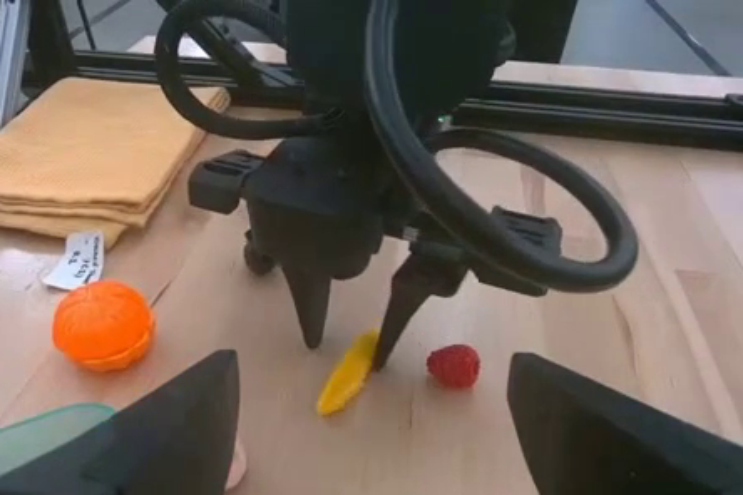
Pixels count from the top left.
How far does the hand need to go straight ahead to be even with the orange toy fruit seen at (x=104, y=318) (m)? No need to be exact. approx. 0.17 metres
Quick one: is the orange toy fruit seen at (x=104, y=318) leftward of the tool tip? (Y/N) Y
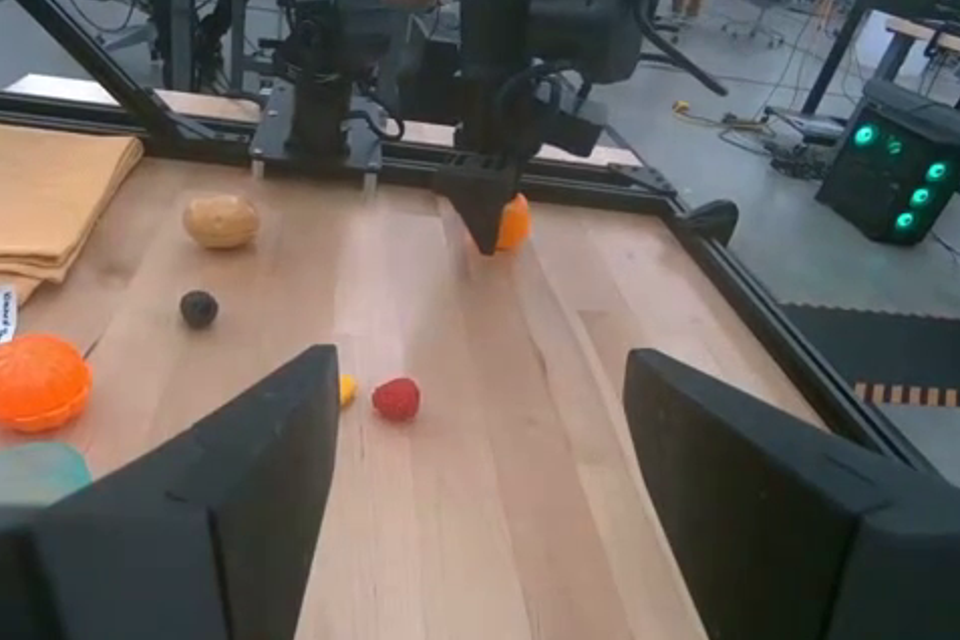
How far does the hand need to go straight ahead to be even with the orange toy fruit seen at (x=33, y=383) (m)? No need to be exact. approx. 0.18 metres
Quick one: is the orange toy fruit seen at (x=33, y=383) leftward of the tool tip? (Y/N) Y
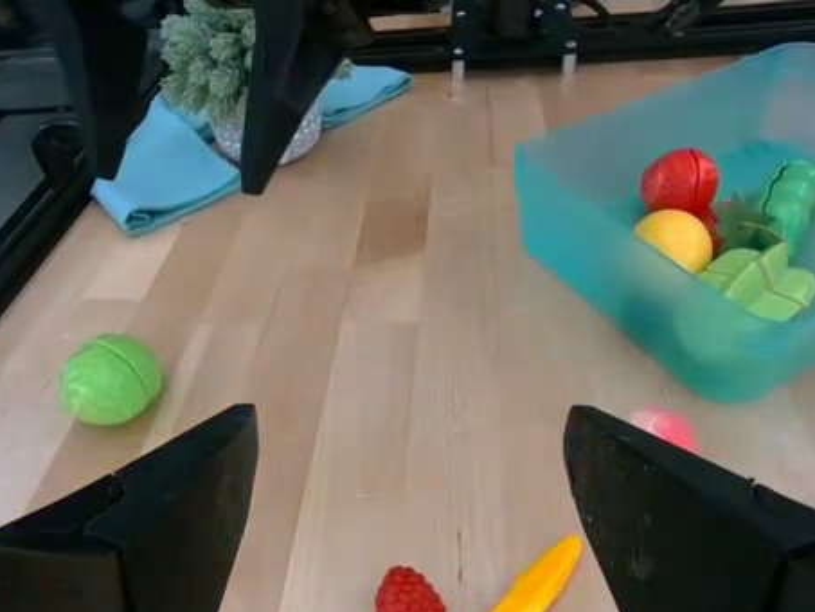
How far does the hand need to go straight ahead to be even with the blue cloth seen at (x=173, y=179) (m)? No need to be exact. approx. 0.39 metres
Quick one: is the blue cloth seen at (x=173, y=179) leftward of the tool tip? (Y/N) Y
